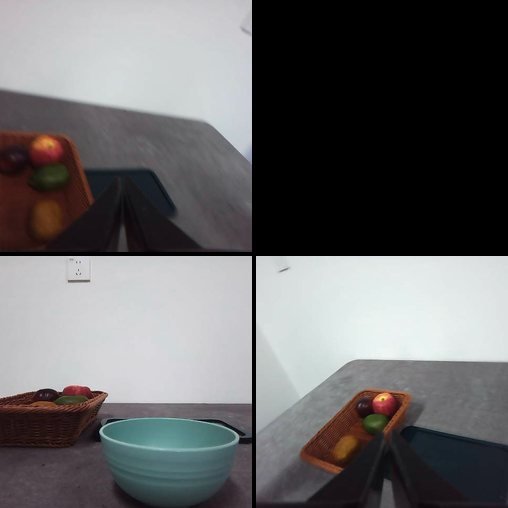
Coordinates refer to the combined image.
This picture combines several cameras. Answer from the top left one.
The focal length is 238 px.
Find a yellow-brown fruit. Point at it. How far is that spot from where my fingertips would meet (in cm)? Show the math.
Where the fingertips would meet: pixel (124, 183), depth ~ 12.3 cm
Yellow-brown fruit: pixel (46, 219), depth ~ 41.1 cm
Forward = object depth - fingertip depth = 41.1 - 12.3 = 28.8 cm
Right of the fingertips ~ -13.2 cm
Down from the fingertips ~ 13.1 cm
Distance = sqrt(forward**2 + right**2 + down**2) = sqrt(28.8**2 + (-13.2)**2 + 13.1**2) = 34.3 cm
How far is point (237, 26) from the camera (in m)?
0.938
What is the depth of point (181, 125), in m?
1.118
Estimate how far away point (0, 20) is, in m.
0.642
